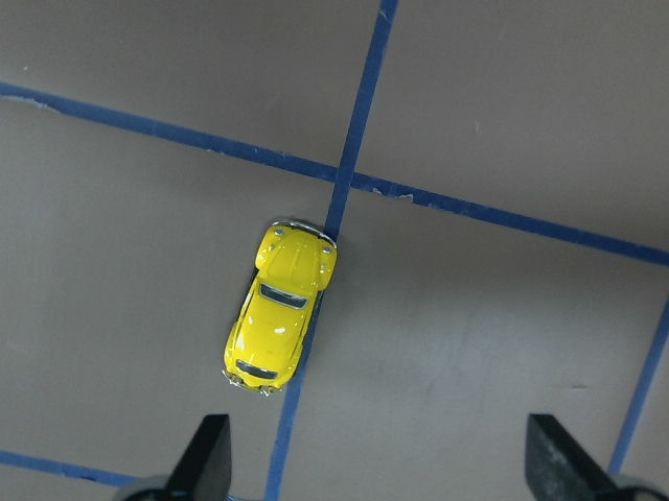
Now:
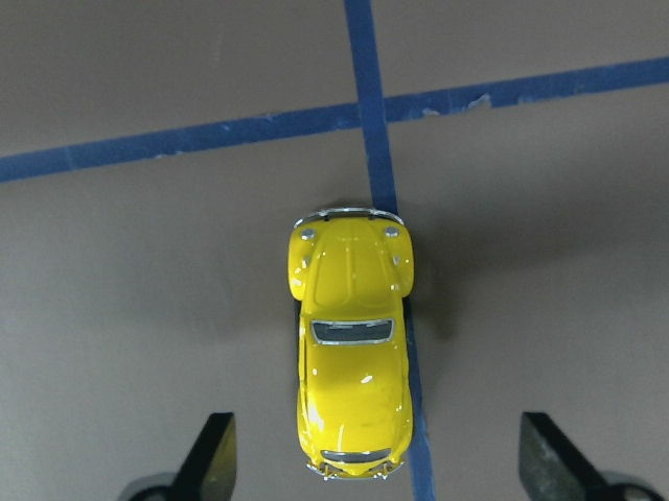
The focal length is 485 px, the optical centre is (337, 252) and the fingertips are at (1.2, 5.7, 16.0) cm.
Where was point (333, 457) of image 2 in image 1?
[243, 367]
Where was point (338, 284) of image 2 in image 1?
[284, 268]
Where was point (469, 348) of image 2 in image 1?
[347, 337]
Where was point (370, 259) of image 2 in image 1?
[308, 261]
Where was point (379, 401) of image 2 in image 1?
[282, 342]
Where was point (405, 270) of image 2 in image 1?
[325, 275]
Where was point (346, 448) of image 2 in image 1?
[253, 363]
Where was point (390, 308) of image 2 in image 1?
[308, 293]
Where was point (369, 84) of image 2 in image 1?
[349, 160]
